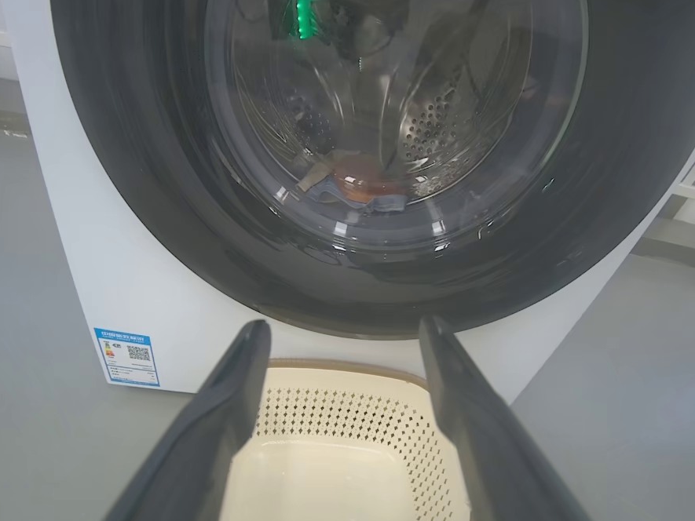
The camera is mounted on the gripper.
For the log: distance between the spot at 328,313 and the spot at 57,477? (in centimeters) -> 37.1 cm.
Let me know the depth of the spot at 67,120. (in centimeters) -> 31.2 cm.
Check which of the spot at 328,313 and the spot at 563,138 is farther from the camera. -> The spot at 328,313.
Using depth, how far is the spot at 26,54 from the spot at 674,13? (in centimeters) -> 47.2 cm.
